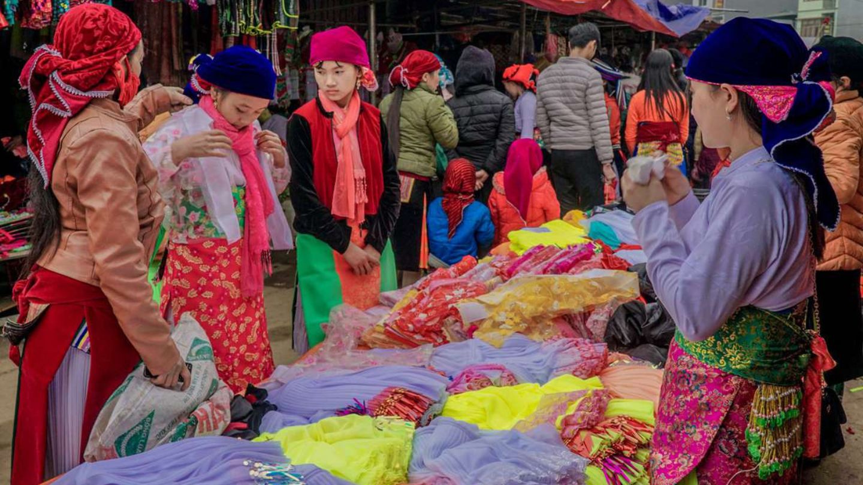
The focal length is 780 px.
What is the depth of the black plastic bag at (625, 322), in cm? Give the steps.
Endpoints: (625, 302), (625, 350)
Physical size ≈ 22.3 cm
Apparent size = 350 - 302 = 48 px
Distance = focal length * physical size / apparent size = 780 * 22.3 / 48 = 362.4 cm
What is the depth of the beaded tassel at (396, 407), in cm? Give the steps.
Endpoints: (372, 398), (429, 409)
Physical size ≈ 20.5 cm
Apparent size = sqrt((429 - 372)^2 + (409 - 398)^2) = 58 px
Distance = focal length * physical size / apparent size = 780 * 20.5 / 58 = 275.7 cm
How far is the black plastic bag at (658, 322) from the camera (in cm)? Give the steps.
Endpoints: (659, 302), (659, 346)
Physical size ≈ 20.5 cm
Apparent size = 346 - 302 = 44 px
Distance = focal length * physical size / apparent size = 780 * 20.5 / 44 = 363.4 cm
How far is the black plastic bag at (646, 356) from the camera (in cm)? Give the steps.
Endpoints: (622, 351), (664, 365)
Physical size ≈ 19.6 cm
Apparent size = sqrt((664 - 622)^2 + (365 - 351)^2) = 44 px
Distance = focal length * physical size / apparent size = 780 * 19.6 / 44 = 347.5 cm
